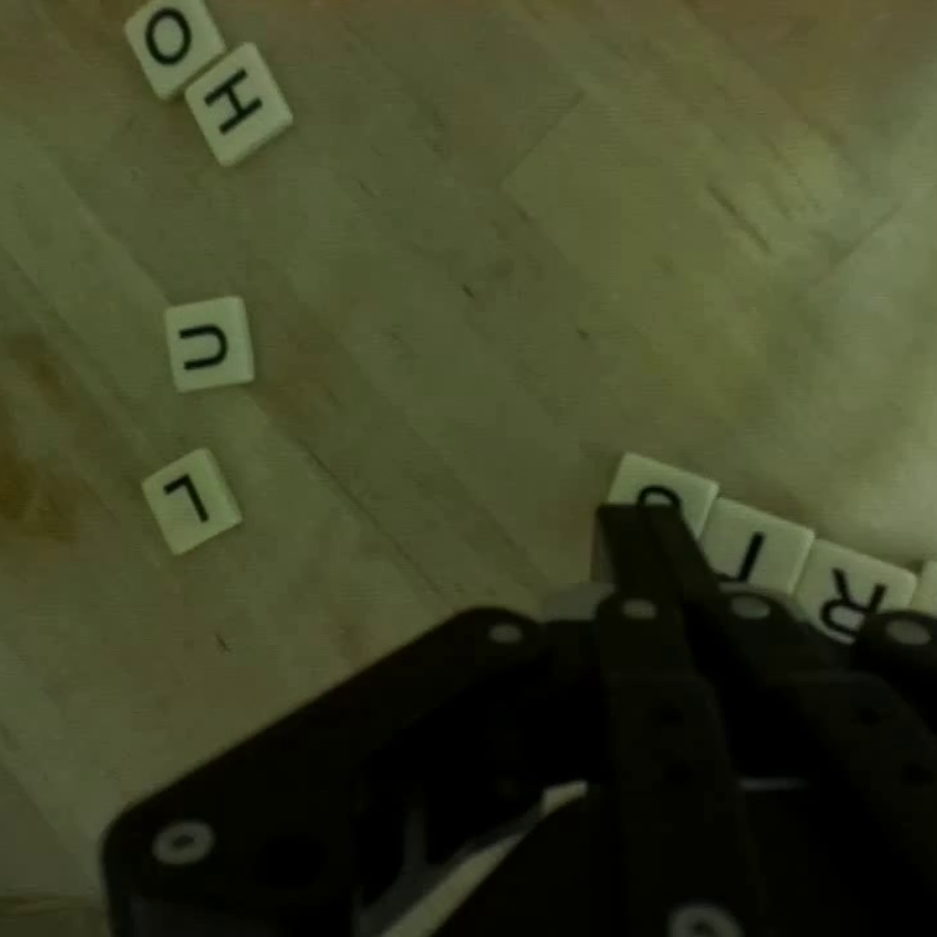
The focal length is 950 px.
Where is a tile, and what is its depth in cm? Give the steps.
Location: (237, 102)
Endpoints: (215, 64), (261, 146)
Span in the image = sqrt((261 - 215)^2 + (146 - 64)^2) = 94 px
Physical span ≈ 2.1 cm
Distance from the camera = focal length * physical span / span in the image = 950 * 2.1 / 94 = 21.2 cm
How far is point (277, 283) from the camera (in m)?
0.206
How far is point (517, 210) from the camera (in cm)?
18.8
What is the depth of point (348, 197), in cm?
19.9
